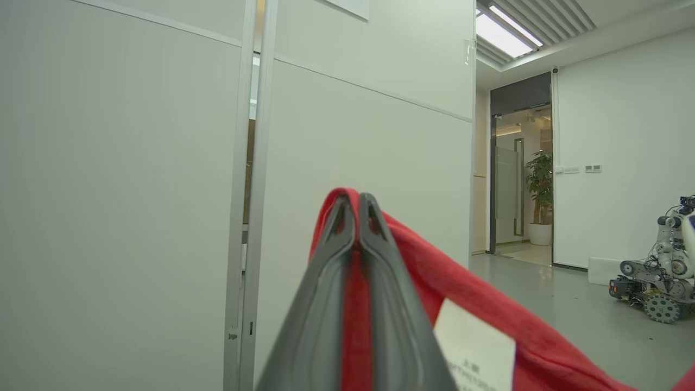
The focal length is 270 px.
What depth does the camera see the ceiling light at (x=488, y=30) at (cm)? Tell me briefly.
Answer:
287.5 cm from the camera.
